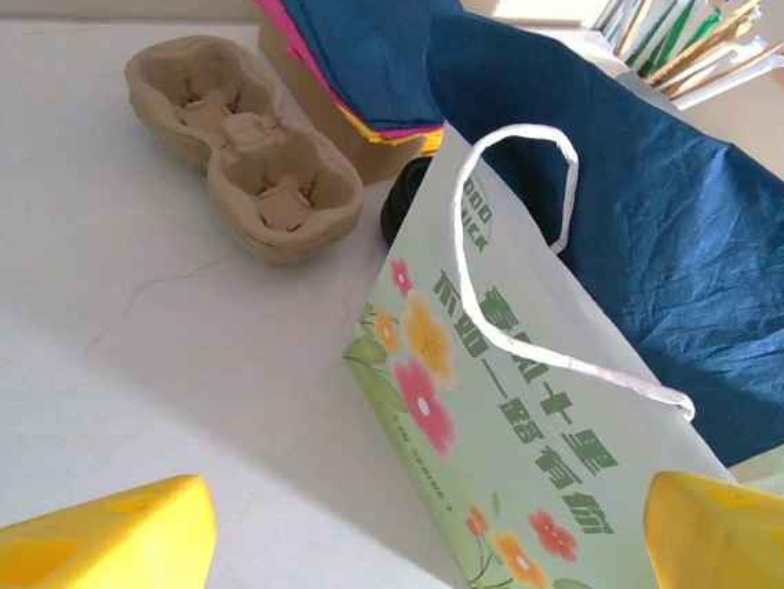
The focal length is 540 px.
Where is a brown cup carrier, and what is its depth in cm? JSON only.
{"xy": [288, 192], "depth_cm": 45.3}
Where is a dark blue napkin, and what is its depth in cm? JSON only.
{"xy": [365, 29], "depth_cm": 53.2}
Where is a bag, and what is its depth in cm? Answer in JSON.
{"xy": [533, 447], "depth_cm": 24.5}
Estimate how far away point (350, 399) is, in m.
0.417
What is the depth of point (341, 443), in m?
0.398
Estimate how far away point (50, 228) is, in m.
0.403
